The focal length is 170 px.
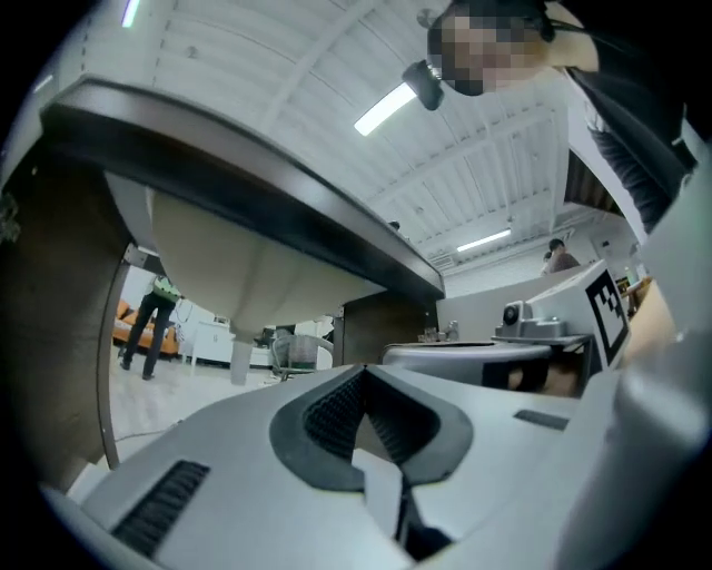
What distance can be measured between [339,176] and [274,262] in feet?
8.59

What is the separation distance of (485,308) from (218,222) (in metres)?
0.47

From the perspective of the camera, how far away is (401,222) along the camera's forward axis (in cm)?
320.6

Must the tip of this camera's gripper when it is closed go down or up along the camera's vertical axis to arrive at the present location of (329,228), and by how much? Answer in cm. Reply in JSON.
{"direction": "up", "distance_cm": 11.6}

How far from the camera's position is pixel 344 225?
19.5cm

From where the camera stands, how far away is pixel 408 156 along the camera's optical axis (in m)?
1.93

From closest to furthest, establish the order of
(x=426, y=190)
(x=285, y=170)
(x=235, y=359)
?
(x=285, y=170)
(x=235, y=359)
(x=426, y=190)

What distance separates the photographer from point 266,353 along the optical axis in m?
3.26

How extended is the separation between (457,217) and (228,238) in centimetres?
373.5

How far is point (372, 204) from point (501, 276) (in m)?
3.51

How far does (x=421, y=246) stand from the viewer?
3.78 metres

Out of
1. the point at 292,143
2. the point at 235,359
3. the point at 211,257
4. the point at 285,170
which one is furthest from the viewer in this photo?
the point at 292,143

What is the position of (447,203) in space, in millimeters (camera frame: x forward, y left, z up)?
(2640, -1609, 1461)

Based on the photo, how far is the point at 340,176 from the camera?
2279 mm

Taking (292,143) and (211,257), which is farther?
(292,143)

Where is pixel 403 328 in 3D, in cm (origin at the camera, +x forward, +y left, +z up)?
(45.9, -12.8, -12.6)

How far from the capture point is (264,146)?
0.13 meters

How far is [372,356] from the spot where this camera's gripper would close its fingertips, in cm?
44.1

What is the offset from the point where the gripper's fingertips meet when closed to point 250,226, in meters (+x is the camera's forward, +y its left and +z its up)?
(0.031, 0.111, 0.109)

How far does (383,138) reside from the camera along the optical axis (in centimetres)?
172.1

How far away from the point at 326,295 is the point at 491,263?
15.579 feet

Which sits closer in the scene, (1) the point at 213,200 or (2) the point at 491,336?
(1) the point at 213,200

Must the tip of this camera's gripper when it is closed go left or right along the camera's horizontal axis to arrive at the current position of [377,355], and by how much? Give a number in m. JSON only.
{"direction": "right", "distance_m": 0.053}

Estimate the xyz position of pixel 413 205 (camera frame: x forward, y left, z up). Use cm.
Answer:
(277.2, -98.9, 141.9)

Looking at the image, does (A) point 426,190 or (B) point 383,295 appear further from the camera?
(A) point 426,190

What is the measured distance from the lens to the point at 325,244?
0.19 m

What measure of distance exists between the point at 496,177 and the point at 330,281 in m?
3.31
